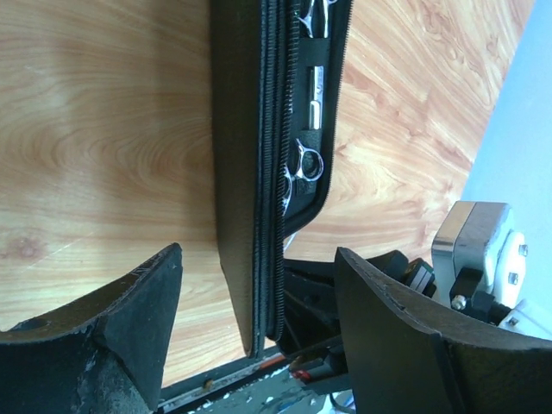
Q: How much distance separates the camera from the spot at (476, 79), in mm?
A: 583 millimeters
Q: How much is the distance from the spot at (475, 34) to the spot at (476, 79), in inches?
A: 3.3 inches
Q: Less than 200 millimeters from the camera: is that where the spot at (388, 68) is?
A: no
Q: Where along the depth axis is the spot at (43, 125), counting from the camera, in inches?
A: 6.2 inches
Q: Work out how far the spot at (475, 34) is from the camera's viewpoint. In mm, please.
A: 519 millimeters
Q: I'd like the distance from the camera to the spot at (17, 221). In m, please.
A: 0.161 meters
